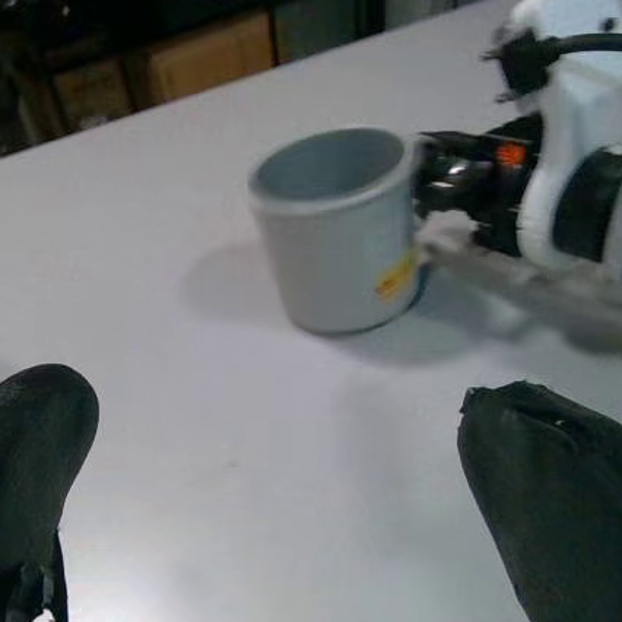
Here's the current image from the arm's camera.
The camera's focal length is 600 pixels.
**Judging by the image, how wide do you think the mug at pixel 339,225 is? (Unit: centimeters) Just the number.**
7.3

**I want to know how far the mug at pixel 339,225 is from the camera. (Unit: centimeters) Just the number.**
25.8

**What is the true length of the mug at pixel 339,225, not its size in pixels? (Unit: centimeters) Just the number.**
10.3

